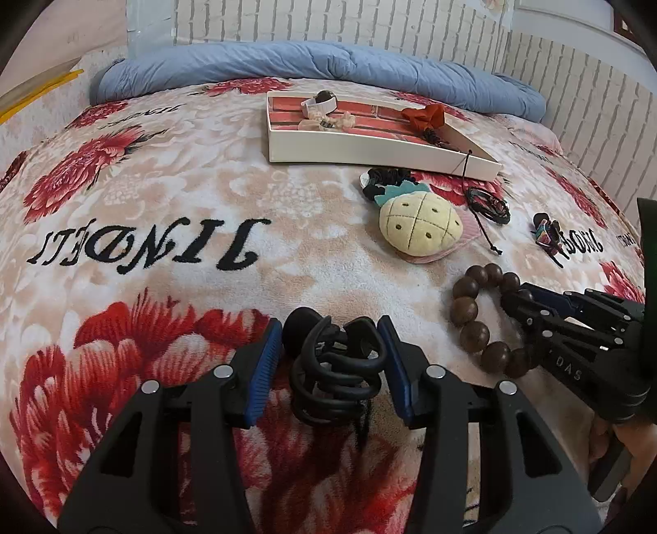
The white tray @ <369, 146> is farther from the camera than the spot at pixel <118, 230> by 8.6cm.
The spot at pixel <504, 136> is farther from the camera than the spot at pixel <442, 178> by 33.9cm.
The spot at pixel <412, 271> is farther from the camera than the spot at pixel <244, 357> by 8.9cm.
